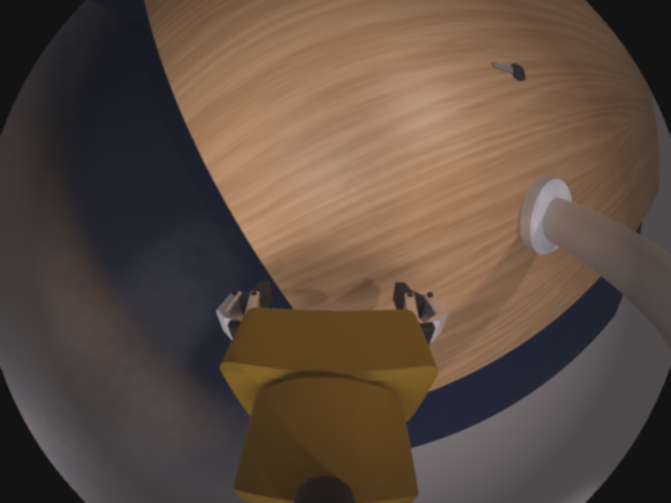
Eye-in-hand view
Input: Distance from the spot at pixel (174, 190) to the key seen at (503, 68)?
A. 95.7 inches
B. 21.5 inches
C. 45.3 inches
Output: B
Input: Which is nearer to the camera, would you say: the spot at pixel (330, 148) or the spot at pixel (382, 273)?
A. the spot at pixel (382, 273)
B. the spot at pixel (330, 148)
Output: B
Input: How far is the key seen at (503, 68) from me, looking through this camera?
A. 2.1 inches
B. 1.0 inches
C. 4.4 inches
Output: C
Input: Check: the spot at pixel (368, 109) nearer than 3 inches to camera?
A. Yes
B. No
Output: B
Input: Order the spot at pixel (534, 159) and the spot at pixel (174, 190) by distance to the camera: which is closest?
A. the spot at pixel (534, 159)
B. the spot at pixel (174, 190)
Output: A
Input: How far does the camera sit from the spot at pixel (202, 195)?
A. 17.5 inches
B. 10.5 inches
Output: A
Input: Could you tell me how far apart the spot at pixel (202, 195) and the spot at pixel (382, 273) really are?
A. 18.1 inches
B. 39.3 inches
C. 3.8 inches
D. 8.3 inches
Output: A
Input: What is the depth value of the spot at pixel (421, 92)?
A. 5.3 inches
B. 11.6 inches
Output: A
